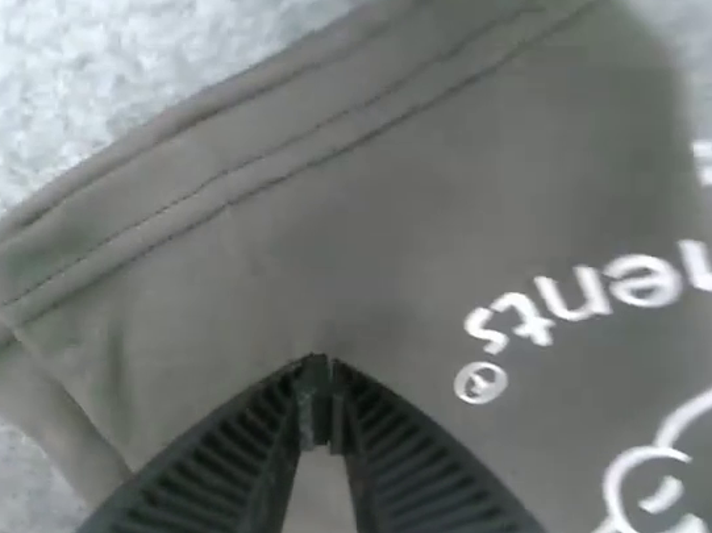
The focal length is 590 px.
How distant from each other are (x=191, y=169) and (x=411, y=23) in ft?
0.170

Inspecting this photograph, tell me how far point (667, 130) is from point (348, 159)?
6.5cm

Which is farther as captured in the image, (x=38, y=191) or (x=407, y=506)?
(x=38, y=191)

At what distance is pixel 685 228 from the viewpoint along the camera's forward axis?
125 millimetres

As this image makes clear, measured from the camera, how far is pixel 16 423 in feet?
0.454

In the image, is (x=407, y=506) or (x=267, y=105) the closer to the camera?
(x=407, y=506)

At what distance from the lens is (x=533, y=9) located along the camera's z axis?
0.113m

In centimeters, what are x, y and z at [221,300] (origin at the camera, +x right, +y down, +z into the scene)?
(-2.9, 0.7, 13.0)

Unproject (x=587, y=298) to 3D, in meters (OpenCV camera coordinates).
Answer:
(0.051, 0.007, 0.130)

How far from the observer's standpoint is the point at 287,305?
0.428ft

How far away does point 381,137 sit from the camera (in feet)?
0.394

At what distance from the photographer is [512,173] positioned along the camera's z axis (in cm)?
12.2

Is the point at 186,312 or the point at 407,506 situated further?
the point at 186,312

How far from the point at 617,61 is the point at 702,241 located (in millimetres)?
43

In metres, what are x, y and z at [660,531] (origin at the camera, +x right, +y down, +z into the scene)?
(0.078, 0.068, 0.150)

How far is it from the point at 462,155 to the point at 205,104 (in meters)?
0.053

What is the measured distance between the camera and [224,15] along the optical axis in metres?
0.119

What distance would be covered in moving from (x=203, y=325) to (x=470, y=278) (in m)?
0.060

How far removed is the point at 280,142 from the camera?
0.120m

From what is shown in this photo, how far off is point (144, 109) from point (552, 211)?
0.287 feet

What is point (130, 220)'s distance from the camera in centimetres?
12.4
